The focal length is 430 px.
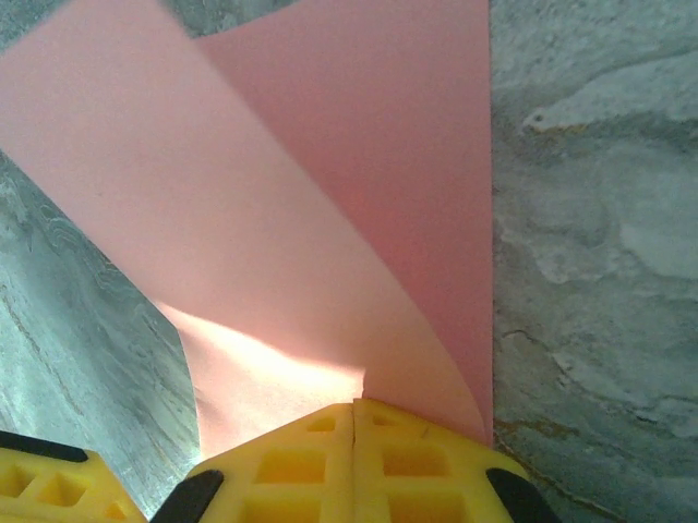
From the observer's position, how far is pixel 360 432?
75 millimetres

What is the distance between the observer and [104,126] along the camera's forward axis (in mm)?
127

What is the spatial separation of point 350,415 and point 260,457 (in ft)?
0.068

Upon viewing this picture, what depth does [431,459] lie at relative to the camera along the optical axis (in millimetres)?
71

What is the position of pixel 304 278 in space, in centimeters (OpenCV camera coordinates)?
(-1.0, 0.4, 9.2)

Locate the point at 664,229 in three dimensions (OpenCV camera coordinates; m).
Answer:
(0.040, -0.004, 0.054)

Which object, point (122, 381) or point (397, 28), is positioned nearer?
point (397, 28)

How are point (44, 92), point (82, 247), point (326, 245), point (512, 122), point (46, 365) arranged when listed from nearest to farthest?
point (512, 122), point (326, 245), point (44, 92), point (82, 247), point (46, 365)

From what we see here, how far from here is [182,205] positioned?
0.367ft

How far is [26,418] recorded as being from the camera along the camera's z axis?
306 mm

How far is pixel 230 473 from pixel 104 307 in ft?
0.448

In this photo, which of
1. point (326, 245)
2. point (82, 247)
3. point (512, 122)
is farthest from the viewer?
point (82, 247)

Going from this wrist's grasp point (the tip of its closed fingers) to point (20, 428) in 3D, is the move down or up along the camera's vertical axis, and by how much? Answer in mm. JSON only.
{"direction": "down", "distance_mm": 96}

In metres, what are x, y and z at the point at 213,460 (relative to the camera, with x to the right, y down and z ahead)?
(-0.022, 0.032, 0.067)

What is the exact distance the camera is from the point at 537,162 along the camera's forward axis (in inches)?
2.41

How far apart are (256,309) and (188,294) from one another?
0.029 meters

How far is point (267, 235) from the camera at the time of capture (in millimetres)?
96

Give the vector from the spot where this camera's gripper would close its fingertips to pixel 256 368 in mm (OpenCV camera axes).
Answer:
(-26, -7, 18)

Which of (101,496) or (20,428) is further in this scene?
(20,428)

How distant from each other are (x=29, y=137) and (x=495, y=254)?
183mm

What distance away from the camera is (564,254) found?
6.1 centimetres

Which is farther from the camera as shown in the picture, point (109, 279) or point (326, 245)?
point (109, 279)

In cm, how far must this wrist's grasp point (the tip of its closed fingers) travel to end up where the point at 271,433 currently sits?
2.4

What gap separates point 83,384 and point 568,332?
0.742 ft

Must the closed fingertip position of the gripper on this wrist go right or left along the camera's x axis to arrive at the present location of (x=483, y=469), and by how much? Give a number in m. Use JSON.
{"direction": "right", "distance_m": 0.019}

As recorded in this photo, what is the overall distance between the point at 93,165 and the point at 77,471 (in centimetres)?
9.3

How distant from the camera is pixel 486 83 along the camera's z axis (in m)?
0.063
